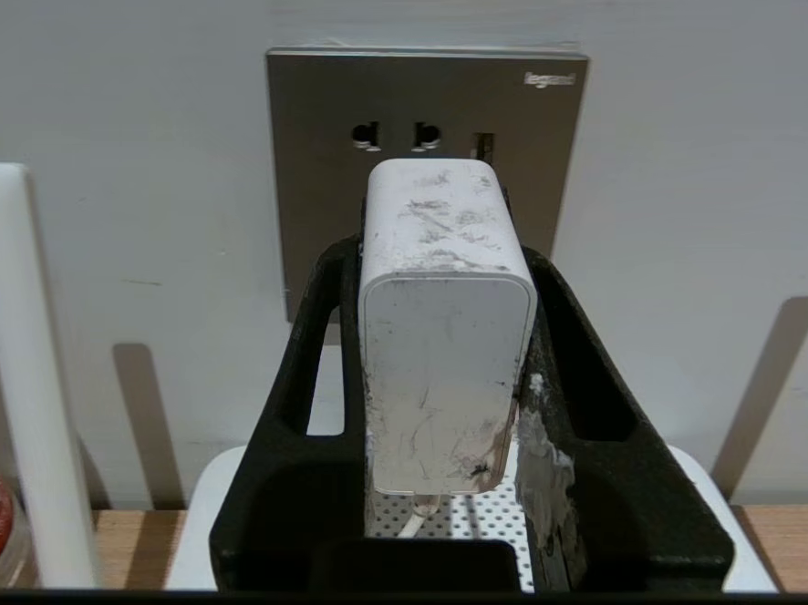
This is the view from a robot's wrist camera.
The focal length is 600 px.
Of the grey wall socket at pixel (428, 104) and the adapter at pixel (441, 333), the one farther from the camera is the grey wall socket.
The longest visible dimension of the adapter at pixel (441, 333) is three inches.
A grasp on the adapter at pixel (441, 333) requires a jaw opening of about one inch.
